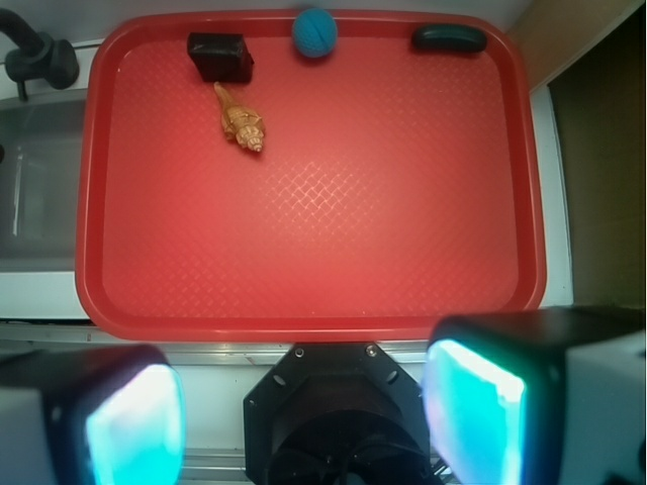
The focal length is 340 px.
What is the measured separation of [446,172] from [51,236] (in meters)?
0.389

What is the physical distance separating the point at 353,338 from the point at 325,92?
9.01 inches

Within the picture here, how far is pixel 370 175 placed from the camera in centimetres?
30.9

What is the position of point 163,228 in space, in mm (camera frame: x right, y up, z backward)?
(-131, 17, -301)

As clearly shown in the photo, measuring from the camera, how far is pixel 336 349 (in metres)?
0.283

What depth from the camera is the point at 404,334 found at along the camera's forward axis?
287mm

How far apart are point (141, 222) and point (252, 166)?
11.4 cm

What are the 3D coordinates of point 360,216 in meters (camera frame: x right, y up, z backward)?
(0.049, 0.028, -0.306)

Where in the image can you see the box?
(219, 57)

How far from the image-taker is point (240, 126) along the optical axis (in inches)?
11.75

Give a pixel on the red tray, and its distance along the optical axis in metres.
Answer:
[303, 252], 0.302 metres

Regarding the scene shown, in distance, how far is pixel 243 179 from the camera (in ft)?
1.003

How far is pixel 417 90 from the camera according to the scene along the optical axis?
0.318m

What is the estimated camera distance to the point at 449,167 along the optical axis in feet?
1.027

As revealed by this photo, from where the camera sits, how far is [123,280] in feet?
0.975

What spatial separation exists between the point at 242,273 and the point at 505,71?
0.327 metres

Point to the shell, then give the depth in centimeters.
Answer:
[241, 122], 29.8 centimeters
